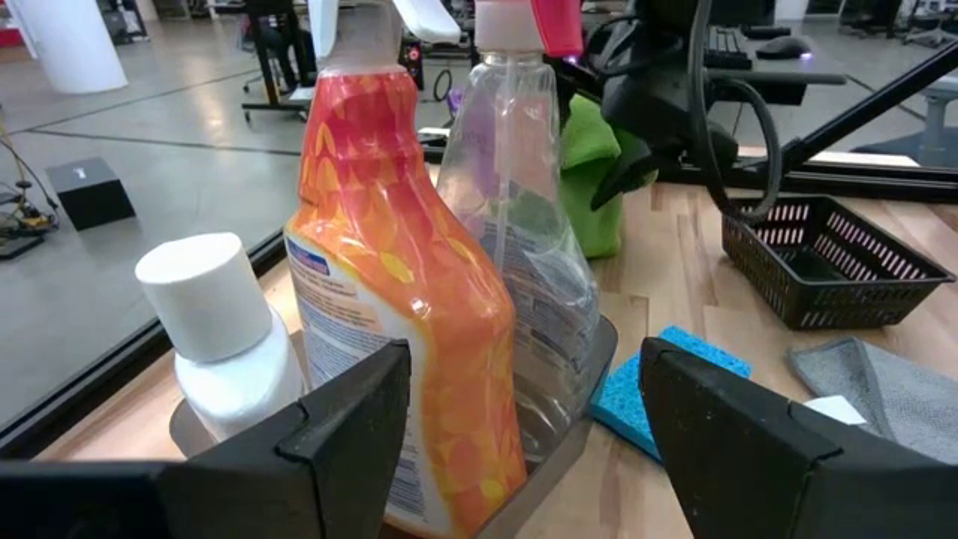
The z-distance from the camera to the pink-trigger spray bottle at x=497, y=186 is 0.22m.
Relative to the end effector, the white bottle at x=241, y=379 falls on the left.
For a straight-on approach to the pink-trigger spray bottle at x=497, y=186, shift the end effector 0.00m to the left and 0.02m up.
